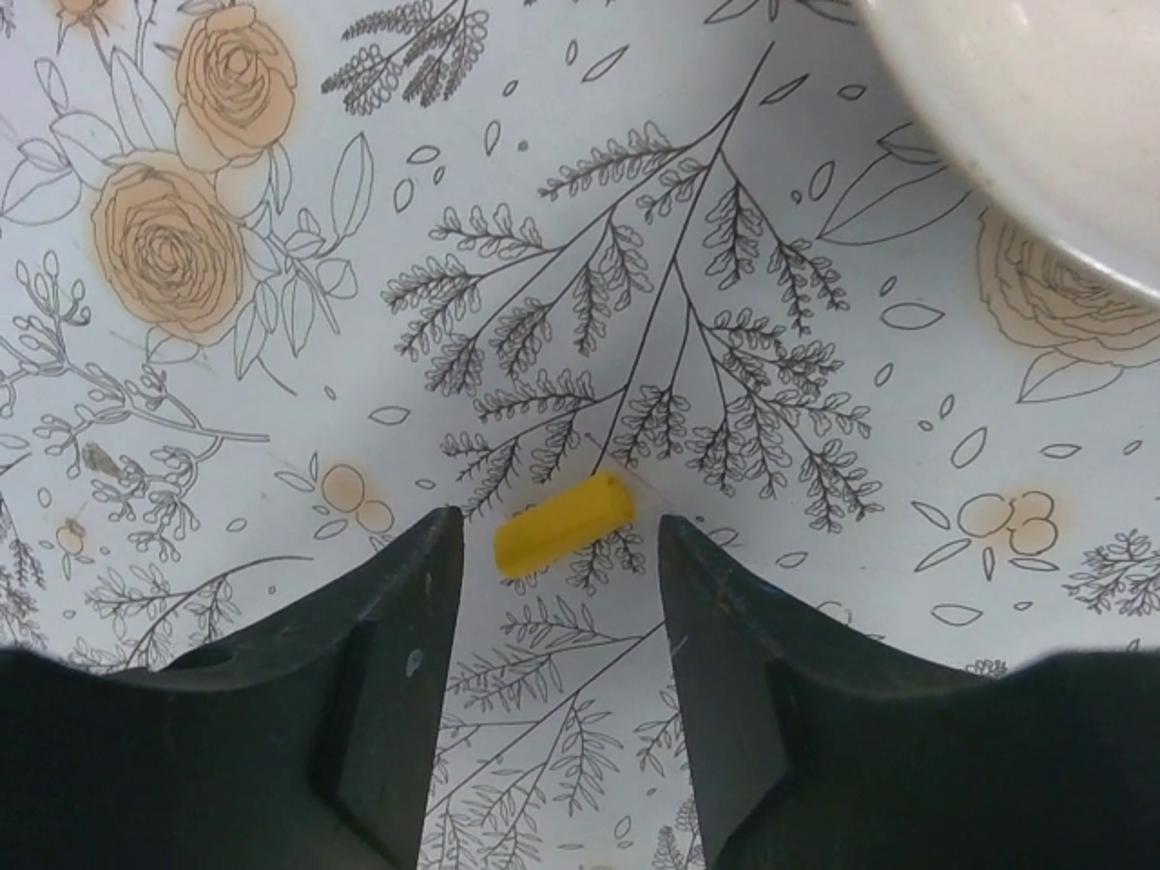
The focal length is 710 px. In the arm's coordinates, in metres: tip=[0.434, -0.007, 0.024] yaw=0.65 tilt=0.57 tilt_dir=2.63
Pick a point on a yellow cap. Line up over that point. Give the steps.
Yellow cap: pixel (586, 512)
Where the gripper would land: (559, 526)
Offset right in the picture ≈ 0.006 m
Offset up in the picture ≈ 0.004 m
Picture right, in the arm's axes = (cos(yaw), sin(yaw)) = (cos(0.65), sin(0.65)) = (0.796, 0.605)
Picture up, in the arm's axes = (-sin(yaw), cos(yaw)) = (-0.605, 0.796)
Move = offset right * picture right + offset up * picture up = 0.006 * (0.796, 0.605) + 0.004 * (-0.605, 0.796) = (0.002, 0.007) m
Target = tip + move = (0.434, -0.007) + (0.002, 0.007) = (0.436, 0.000) m
Length of the move = sqrt(0.002^2 + 0.007^2) = 0.007 m
Lined up before moving (within 0.02 m)? 0.007 < 0.02, so yes
